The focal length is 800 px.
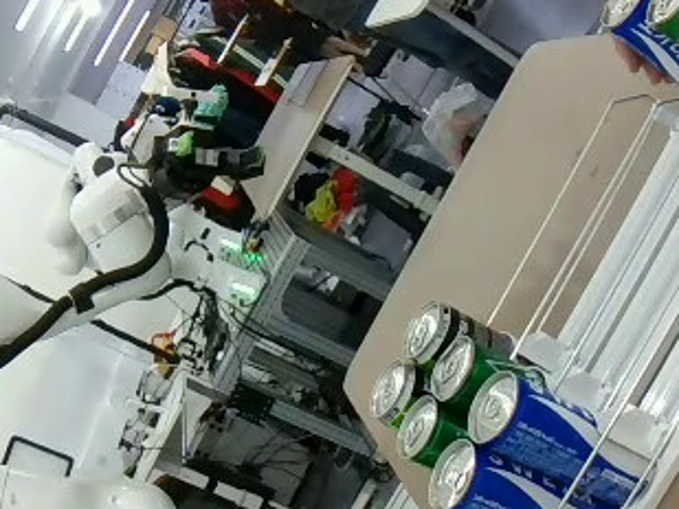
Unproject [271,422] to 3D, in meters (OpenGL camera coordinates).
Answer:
(-0.258, -0.628, -2.956)

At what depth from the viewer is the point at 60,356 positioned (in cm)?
362.0

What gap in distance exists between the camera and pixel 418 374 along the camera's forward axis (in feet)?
2.104

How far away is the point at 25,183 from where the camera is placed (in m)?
3.933

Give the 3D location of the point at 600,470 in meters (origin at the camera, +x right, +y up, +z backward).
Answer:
(0.178, -0.146, -0.512)

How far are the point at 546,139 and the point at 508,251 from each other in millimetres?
156

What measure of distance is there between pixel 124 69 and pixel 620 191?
517.6cm

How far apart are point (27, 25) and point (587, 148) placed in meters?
4.342

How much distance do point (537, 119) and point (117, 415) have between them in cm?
266.5

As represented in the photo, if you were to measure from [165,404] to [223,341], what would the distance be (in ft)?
1.066

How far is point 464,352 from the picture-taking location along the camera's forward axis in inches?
22.88

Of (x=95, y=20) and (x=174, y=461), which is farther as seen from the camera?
(x=95, y=20)

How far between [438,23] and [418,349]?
1856 millimetres

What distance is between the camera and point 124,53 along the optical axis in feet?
17.754

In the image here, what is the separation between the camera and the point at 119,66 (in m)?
5.433

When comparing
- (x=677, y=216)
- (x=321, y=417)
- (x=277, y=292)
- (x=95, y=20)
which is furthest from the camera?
(x=95, y=20)

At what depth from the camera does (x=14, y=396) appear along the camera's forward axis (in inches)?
141.03

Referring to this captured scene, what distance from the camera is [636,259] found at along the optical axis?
664 mm

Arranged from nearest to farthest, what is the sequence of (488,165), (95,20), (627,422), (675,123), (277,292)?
(627,422), (675,123), (488,165), (277,292), (95,20)

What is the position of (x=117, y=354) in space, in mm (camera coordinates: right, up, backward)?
(-1050, -458, -3666)

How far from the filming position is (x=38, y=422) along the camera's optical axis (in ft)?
11.856

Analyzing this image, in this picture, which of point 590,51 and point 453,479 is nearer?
point 453,479

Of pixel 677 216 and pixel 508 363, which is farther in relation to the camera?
pixel 677 216
